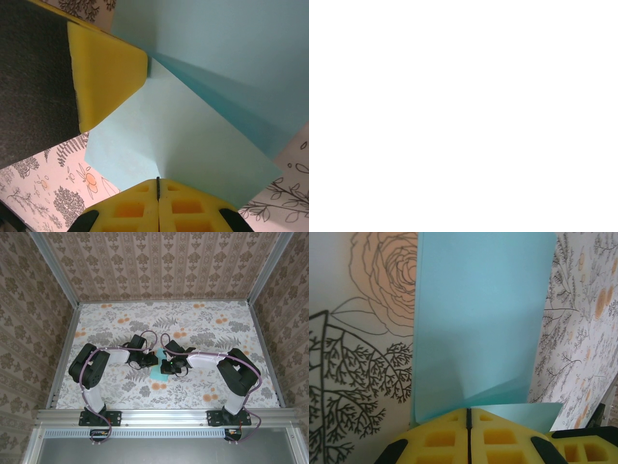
The arm brings its fingertips to the sheet @ (202,125) by translating the gripper 2.1cm right, 3.0cm up and 0.8cm forward.
